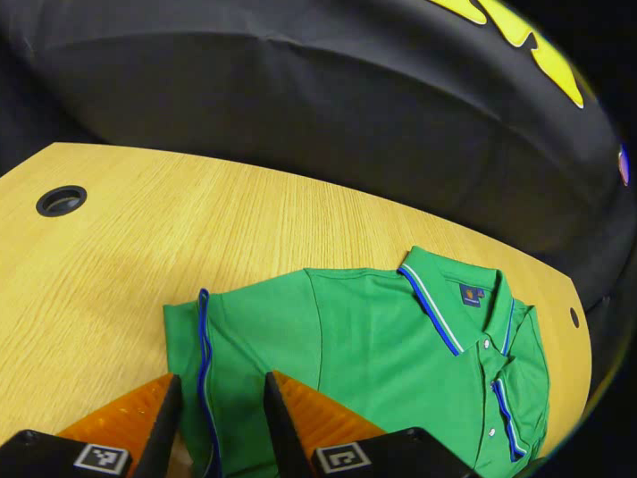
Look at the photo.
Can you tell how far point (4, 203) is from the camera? 15.2 cm
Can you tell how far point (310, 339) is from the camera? 16.2 cm
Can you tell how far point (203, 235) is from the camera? 20.4 cm
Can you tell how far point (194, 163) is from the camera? 28.9 cm
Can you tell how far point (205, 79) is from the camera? 24.9 cm
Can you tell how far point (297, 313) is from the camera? 17.3 cm
